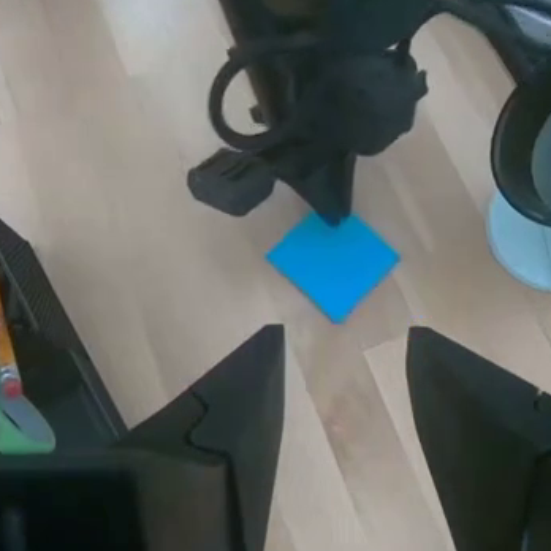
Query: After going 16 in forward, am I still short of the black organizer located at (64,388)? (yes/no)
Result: no
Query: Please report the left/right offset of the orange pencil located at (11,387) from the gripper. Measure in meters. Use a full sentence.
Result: The lateral offset of the orange pencil located at (11,387) from the gripper fingertips is 0.135 m left.
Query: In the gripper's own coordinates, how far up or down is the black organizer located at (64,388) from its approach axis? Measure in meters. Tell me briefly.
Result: The gripper should go 0.140 m down.
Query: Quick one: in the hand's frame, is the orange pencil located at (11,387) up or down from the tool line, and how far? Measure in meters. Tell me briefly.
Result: Shift 0.067 m down.
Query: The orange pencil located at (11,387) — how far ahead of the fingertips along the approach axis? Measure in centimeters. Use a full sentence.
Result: The approach depth from the fingertips to the orange pencil located at (11,387) is about 8.8 cm.
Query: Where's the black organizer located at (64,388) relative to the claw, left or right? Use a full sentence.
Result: The side of the gripper that the black organizer located at (64,388) is on is the left.
